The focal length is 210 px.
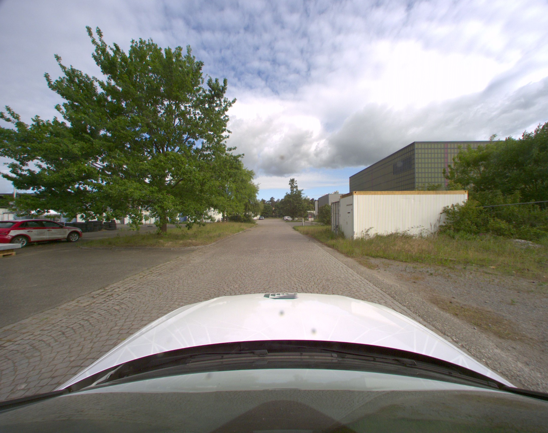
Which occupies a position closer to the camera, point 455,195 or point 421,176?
point 455,195

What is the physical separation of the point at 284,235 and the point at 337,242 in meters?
8.04

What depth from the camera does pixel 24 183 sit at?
9.23 metres

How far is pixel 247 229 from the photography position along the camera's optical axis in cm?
2648

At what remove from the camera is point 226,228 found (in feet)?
68.4

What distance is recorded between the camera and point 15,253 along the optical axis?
29.4 ft

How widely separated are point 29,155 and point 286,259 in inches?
415

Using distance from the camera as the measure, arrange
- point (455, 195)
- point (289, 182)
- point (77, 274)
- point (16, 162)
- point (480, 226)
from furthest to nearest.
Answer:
1. point (289, 182)
2. point (455, 195)
3. point (480, 226)
4. point (16, 162)
5. point (77, 274)

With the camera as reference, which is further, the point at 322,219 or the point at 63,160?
the point at 322,219

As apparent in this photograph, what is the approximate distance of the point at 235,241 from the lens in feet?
45.8

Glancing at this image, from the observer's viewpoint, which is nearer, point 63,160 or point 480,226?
point 63,160

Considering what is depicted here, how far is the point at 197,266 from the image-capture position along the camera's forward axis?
6.79 meters

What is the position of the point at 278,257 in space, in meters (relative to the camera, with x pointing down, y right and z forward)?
(1.61, 0.02, 8.01)

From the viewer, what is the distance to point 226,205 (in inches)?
1061

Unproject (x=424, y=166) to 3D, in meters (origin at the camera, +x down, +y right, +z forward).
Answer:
(-5.83, 17.97, 25.05)

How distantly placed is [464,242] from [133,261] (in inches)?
526

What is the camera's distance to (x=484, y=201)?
1132cm

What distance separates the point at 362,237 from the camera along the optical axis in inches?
419

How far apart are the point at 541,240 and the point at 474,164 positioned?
9689mm

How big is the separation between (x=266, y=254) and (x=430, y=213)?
9.09 meters

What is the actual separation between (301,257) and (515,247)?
319 inches

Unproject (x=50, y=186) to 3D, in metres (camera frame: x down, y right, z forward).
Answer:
(-1.30, -10.39, 9.35)

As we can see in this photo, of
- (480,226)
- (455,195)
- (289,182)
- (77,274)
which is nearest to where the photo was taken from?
(77,274)
